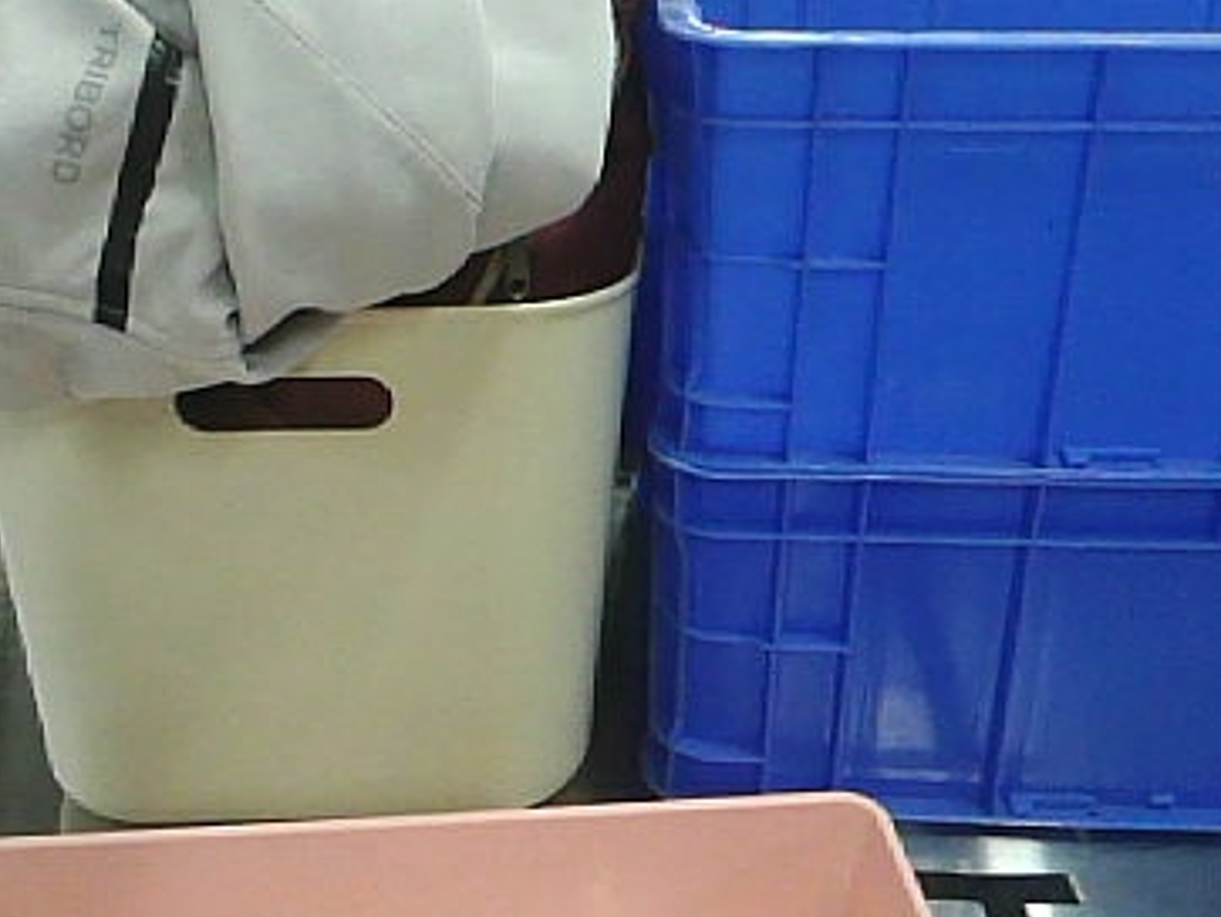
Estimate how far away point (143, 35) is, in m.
0.461
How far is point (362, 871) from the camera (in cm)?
53.5
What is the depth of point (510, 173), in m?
0.507
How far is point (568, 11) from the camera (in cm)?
52.5
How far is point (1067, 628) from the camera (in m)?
0.650
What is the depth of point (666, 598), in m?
0.676
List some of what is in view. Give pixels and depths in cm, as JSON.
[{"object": "grey jacket", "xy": [247, 32], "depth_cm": 45.9}, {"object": "cream plastic basket", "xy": [365, 571], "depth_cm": 62.6}]
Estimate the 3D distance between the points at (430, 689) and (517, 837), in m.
0.125
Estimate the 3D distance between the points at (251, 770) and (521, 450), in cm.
17.6
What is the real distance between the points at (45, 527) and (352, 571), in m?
0.114
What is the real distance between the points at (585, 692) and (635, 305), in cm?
16.4
